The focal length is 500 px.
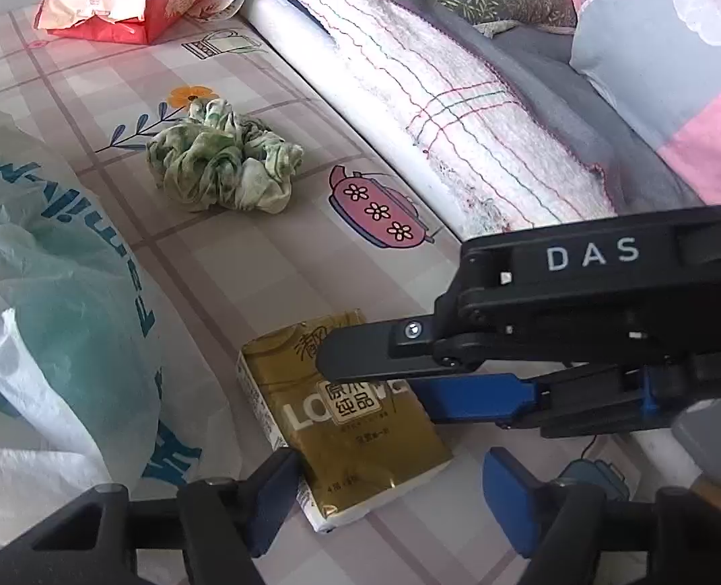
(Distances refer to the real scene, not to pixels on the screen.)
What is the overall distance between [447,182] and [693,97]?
26.0 centimetres

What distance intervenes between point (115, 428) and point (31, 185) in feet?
0.283

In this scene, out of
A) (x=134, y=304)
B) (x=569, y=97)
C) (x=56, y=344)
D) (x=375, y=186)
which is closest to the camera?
(x=56, y=344)

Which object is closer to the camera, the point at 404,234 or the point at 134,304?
the point at 134,304

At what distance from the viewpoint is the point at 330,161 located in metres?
0.299

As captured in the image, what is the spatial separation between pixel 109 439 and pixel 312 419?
0.069 m

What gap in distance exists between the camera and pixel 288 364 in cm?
17.0

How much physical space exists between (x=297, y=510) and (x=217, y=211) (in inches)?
6.10

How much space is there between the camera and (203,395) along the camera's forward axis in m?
0.184

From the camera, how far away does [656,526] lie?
70 mm

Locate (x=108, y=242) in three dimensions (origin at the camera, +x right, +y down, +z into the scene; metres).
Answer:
(-0.083, -0.018, 0.152)

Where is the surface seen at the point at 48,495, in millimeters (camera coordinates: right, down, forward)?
(-73, 44, 93)

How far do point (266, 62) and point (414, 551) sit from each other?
0.356 metres

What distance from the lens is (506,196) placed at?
276 millimetres

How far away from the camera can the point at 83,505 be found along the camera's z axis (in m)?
0.080

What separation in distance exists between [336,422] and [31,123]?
283 mm

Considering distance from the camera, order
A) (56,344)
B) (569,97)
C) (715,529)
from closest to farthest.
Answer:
1. (715,529)
2. (56,344)
3. (569,97)

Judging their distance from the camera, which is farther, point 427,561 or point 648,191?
point 648,191

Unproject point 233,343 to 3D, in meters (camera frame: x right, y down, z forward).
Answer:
(-0.053, 0.021, 0.205)

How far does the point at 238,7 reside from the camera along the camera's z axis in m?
0.412

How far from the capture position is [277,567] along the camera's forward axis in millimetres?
152

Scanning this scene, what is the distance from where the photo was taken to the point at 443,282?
0.256 meters
